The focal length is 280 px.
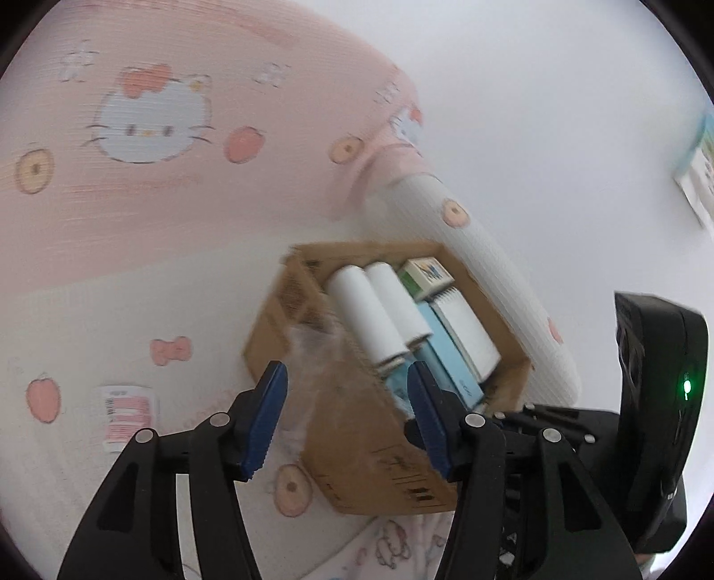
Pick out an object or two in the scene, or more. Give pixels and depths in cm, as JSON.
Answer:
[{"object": "box", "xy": [357, 428], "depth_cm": 20.0}]

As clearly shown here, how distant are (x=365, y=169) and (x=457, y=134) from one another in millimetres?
238

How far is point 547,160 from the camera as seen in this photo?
1.351 ft

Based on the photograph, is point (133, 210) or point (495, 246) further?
point (495, 246)

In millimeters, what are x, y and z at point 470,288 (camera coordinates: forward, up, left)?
(402, 15, -184)

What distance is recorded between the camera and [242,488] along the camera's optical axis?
0.225m

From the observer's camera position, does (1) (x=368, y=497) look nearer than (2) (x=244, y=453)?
No

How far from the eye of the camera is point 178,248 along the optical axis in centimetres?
35.6

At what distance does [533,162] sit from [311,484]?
681mm

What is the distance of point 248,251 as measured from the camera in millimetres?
442

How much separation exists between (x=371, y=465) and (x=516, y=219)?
20.04 inches

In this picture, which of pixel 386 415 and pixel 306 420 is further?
pixel 306 420

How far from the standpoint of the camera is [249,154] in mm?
386

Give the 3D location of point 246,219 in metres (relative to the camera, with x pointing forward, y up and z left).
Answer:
(0.457, 0.142, 0.192)

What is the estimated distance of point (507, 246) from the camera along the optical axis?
1.568 feet

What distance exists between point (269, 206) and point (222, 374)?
1.039ft

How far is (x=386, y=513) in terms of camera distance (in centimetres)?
19.7

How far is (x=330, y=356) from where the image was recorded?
20.4cm
